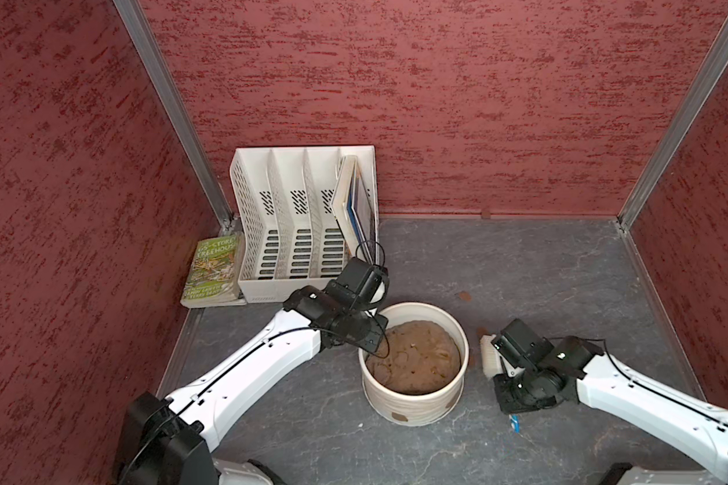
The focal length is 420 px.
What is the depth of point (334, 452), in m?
0.83
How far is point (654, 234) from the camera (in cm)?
115.4
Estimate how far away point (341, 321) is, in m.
0.58
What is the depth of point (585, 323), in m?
1.02
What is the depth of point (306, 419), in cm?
86.6
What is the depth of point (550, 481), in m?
0.80
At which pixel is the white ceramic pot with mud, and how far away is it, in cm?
(414, 376), 80.8 cm
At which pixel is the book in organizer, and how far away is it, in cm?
(353, 207), 91.0 cm
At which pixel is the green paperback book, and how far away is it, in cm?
(214, 279), 104.4 cm
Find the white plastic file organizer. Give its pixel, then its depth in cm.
(288, 237), 117.6 cm
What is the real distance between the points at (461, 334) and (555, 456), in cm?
30.9
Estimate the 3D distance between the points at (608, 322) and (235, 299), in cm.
91.0
